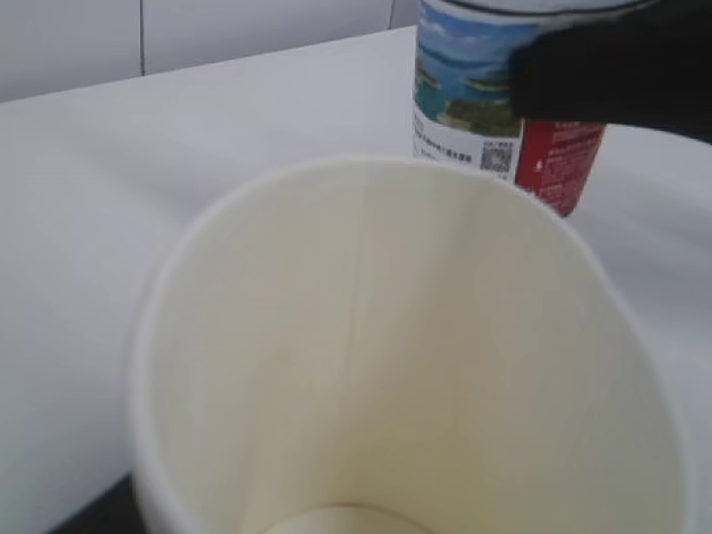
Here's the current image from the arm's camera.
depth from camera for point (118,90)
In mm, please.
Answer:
About 396 millimeters.
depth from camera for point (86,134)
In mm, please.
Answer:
About 346 millimeters.
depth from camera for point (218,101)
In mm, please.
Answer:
About 412 millimeters.
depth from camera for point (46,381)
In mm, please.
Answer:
About 209 millimeters.
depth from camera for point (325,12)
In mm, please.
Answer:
About 554 millimeters.
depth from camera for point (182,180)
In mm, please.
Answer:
About 326 millimeters.
